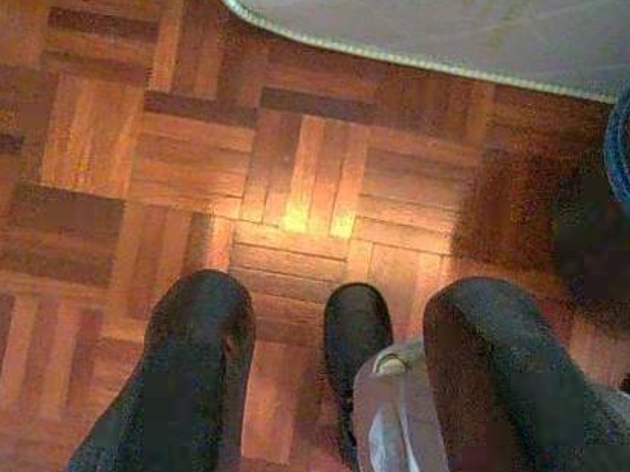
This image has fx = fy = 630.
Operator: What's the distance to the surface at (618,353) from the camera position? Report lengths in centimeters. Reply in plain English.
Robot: In camera coordinates, the surface at (618,353) has a depth of 64.6 cm.
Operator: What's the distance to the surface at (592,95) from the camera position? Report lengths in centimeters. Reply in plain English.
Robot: In camera coordinates, the surface at (592,95) has a depth of 66.4 cm.
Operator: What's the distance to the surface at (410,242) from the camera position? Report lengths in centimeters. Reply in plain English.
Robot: In camera coordinates, the surface at (410,242) has a depth of 65.7 cm.
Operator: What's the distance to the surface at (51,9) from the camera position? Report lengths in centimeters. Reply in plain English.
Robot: In camera coordinates, the surface at (51,9) has a depth of 67.9 cm.
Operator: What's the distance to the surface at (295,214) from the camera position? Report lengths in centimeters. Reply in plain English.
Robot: In camera coordinates, the surface at (295,214) has a depth of 65.8 cm.
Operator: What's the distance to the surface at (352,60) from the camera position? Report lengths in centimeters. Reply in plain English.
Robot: In camera coordinates, the surface at (352,60) has a depth of 67.1 cm.
